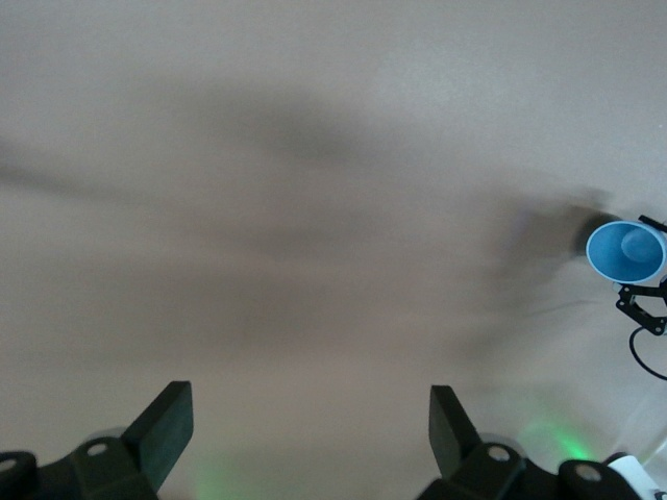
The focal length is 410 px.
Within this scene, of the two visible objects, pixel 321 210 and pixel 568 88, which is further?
pixel 568 88

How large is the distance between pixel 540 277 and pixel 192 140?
1.585 feet

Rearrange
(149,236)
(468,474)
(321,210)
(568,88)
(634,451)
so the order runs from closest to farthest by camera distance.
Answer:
(468,474)
(149,236)
(321,210)
(568,88)
(634,451)

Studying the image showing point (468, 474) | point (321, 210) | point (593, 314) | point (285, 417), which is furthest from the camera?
point (593, 314)

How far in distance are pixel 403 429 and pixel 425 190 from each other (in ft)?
1.273

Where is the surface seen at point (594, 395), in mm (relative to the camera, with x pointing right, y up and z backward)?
(505, -276, -784)

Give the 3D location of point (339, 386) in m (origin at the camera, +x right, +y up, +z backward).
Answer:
(0.003, -0.173, -0.528)

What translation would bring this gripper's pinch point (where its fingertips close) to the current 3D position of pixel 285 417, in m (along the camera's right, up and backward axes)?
(-0.056, -0.148, -0.355)

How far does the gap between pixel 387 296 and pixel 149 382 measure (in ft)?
0.915

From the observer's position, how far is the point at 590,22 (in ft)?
1.334

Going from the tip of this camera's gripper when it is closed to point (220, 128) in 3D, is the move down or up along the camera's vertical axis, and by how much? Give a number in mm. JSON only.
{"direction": "up", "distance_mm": 167}

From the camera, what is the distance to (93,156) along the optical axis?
314 mm

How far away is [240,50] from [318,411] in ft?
1.423

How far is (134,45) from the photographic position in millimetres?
291

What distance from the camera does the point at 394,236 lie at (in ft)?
1.465

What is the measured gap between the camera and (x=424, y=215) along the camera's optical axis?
1.466ft

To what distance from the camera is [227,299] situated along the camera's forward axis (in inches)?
16.24

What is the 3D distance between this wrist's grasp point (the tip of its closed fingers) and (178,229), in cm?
25.3

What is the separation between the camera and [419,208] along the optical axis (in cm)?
44.1

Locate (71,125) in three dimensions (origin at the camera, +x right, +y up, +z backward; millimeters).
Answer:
(-199, 97, -300)

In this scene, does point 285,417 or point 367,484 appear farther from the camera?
point 367,484

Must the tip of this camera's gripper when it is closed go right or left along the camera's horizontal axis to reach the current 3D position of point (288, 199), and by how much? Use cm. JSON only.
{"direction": "left", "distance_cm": 3.6}

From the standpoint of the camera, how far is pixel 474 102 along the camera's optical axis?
1.325ft

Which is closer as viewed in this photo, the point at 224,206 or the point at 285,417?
the point at 224,206

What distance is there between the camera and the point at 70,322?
369 millimetres

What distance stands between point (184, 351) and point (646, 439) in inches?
44.41

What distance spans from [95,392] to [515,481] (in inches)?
17.19
